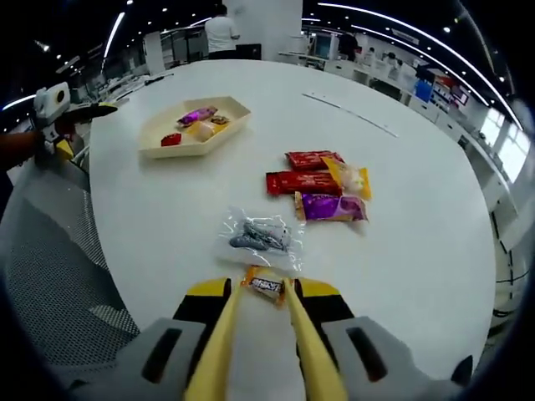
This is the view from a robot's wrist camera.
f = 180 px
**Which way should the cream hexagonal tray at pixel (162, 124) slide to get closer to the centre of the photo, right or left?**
right

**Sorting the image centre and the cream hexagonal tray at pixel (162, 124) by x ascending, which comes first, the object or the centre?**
the object

